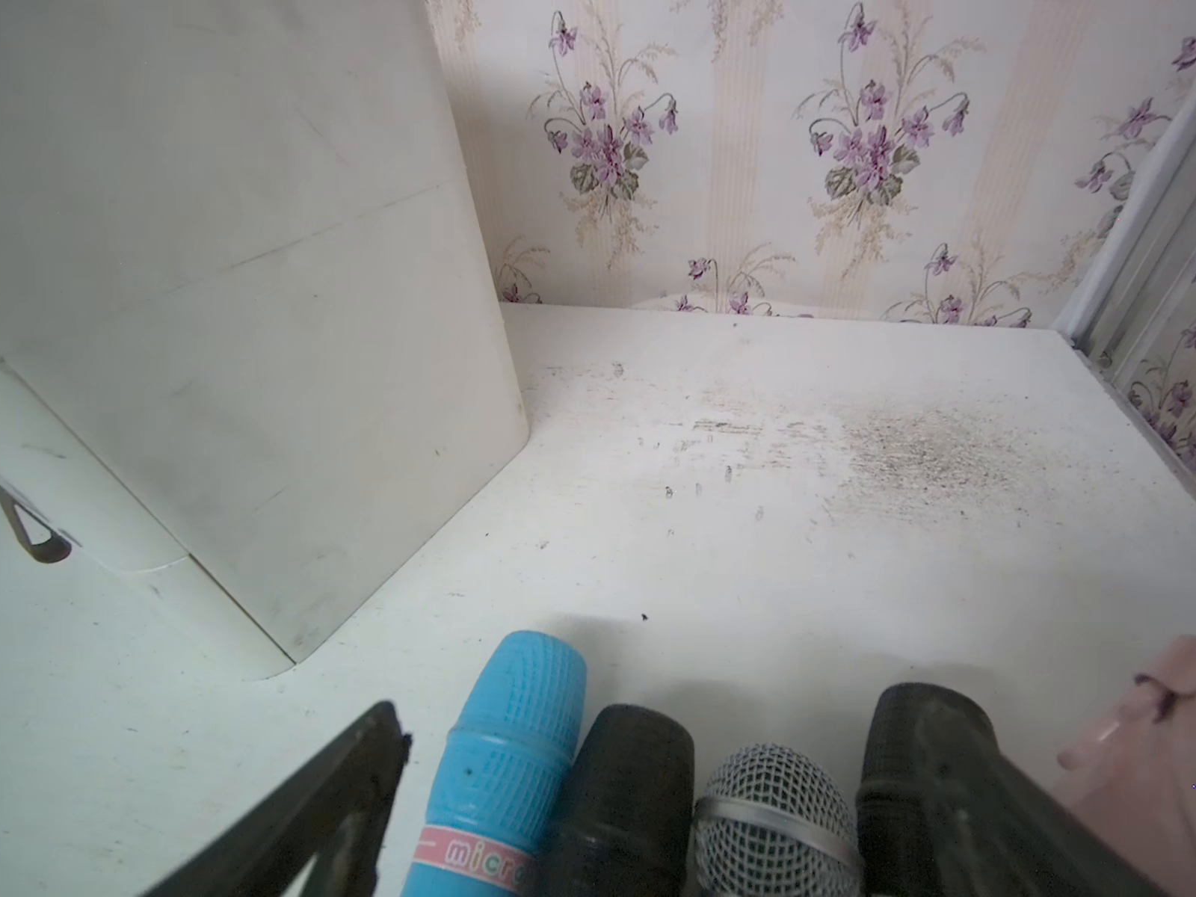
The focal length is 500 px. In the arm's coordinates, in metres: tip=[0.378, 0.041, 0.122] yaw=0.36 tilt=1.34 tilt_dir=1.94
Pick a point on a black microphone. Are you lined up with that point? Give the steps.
Black microphone: at (629, 776)
Spot straight below the gripper: (662, 860)
Gap right in the picture ≈ -0.011 m
Gap up in the picture ≈ 0.019 m
Picture right, in the arm's axes = (cos(yaw), sin(yaw)) = (cos(0.36), sin(0.36)) = (0.936, 0.352)
Picture up, in the arm's axes = (-sin(yaw), cos(yaw)) = (-0.352, 0.936)
Move = gap right * picture right + gap up * picture up = -0.011 * (0.936, 0.352) + 0.019 * (-0.352, 0.936) = (-0.017, 0.014) m
Target = tip + move = (0.378, 0.041) + (-0.017, 0.014) = (0.361, 0.055) m
Distance to move = sqrt((-0.017)^2 + 0.014^2) = 0.022 m
Lined up (within 0.02 m)? 0.022 >= 0.02, so no
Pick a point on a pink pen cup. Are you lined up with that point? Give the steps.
Pink pen cup: at (1187, 746)
Spot straight below the gripper: (662, 860)
Gap right in the picture ≈ 0.109 m
Gap up in the picture ≈ 0.003 m
Picture right, in the arm's axes = (cos(yaw), sin(yaw)) = (cos(0.36), sin(0.36)) = (0.936, 0.352)
Picture up, in the arm's axes = (-sin(yaw), cos(yaw)) = (-0.352, 0.936)
Move = gap right * picture right + gap up * picture up = 0.109 * (0.936, 0.352) + 0.003 * (-0.352, 0.936) = (0.101, 0.041) m
Target = tip + move = (0.378, 0.041) + (0.101, 0.041) = (0.479, 0.082) m
Distance to move = sqrt(0.101^2 + 0.041^2) = 0.109 m
Lined up (within 0.02 m)? 0.109 >= 0.02, so no
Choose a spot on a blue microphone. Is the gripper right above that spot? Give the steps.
Blue microphone: at (507, 746)
Spot straight below the gripper: (662, 860)
Gap right in the picture ≈ -0.052 m
Gap up in the picture ≈ 0.027 m
Picture right, in the arm's axes = (cos(yaw), sin(yaw)) = (cos(0.36), sin(0.36)) = (0.936, 0.352)
Picture up, in the arm's axes = (-sin(yaw), cos(yaw)) = (-0.352, 0.936)
Move = gap right * picture right + gap up * picture up = -0.052 * (0.936, 0.352) + 0.027 * (-0.352, 0.936) = (-0.058, 0.007) m
Target = tip + move = (0.378, 0.041) + (-0.058, 0.007) = (0.320, 0.048) m
Distance to move = sqrt((-0.058)^2 + 0.007^2) = 0.058 m
Lined up (within 0.02 m)? 0.058 >= 0.02, so no
